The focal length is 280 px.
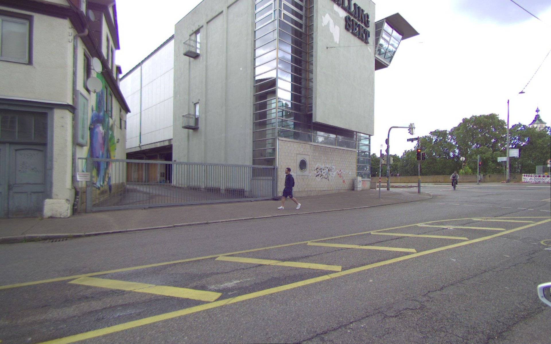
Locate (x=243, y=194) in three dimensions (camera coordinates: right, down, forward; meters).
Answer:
(-1.90, 1.09, 15.67)

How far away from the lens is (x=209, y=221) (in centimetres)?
937

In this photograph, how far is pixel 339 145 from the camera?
886 inches

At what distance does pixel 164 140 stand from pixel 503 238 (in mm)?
32147

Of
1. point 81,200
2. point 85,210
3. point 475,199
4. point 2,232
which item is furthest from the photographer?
point 475,199

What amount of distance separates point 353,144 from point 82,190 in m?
19.5

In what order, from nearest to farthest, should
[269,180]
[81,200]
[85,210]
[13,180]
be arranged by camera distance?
[13,180], [85,210], [81,200], [269,180]

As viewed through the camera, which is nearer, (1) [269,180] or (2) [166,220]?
(2) [166,220]

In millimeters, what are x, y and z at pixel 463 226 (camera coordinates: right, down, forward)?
(5065, 1382, 7706)

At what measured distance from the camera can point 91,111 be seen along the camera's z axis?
12989mm

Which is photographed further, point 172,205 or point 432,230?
point 172,205

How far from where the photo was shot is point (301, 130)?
1932 cm

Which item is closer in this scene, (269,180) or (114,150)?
(269,180)

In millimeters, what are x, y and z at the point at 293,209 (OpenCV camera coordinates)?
(699, 1460, 12289)

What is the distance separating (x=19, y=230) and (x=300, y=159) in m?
15.3

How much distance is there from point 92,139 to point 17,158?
4.26 m

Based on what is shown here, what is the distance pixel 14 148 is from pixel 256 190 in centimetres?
1210

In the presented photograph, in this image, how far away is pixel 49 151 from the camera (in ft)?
30.4

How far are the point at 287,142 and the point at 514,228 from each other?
1253cm

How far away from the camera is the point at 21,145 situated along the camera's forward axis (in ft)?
30.1

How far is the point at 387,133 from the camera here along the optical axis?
26.3 metres

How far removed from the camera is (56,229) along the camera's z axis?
753cm

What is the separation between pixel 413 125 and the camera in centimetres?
3114
